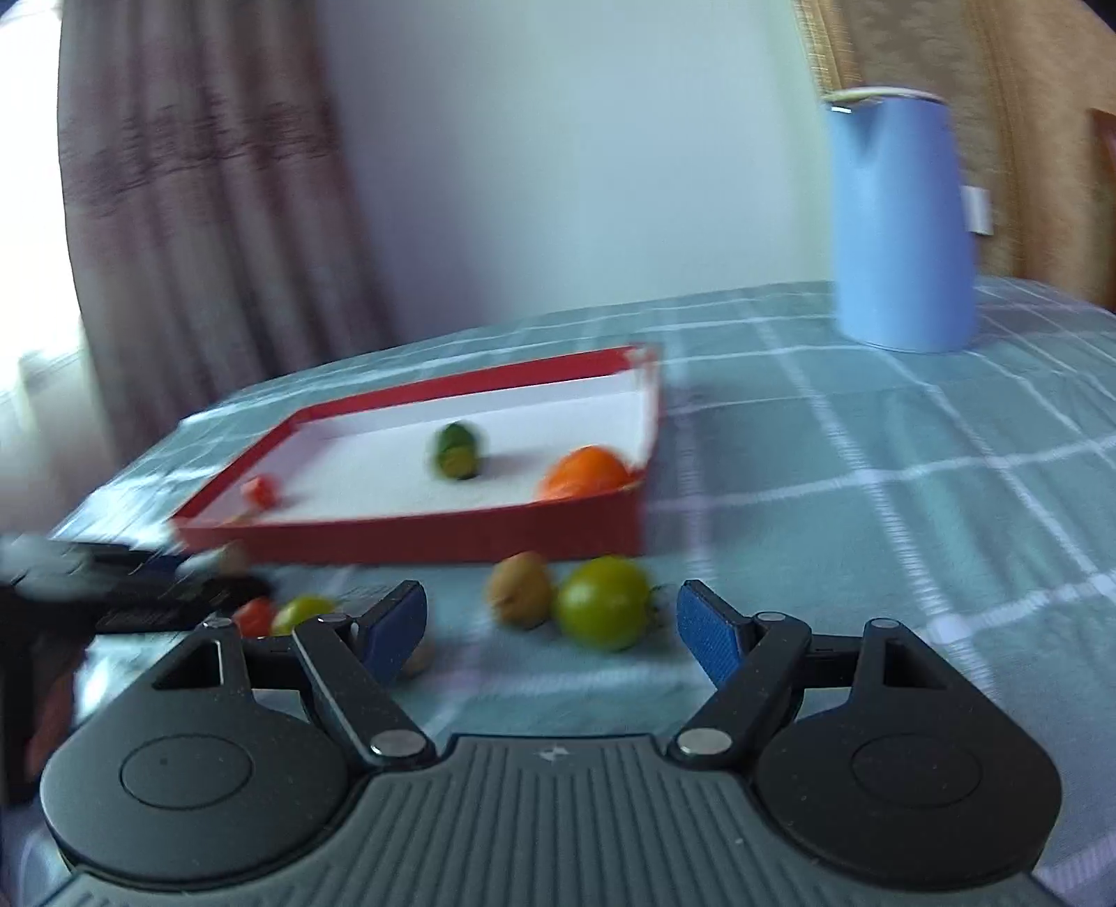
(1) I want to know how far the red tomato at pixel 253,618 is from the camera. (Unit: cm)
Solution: 20.8 centimeters
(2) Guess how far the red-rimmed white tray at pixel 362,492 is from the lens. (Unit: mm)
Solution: 337 millimeters
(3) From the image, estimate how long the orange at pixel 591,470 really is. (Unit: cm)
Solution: 3.8 centimeters
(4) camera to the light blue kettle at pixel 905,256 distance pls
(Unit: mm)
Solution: 332 millimeters
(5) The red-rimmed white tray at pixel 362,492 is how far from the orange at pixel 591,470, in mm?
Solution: 184 millimeters
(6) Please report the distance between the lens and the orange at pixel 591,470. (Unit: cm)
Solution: 22.5 centimeters
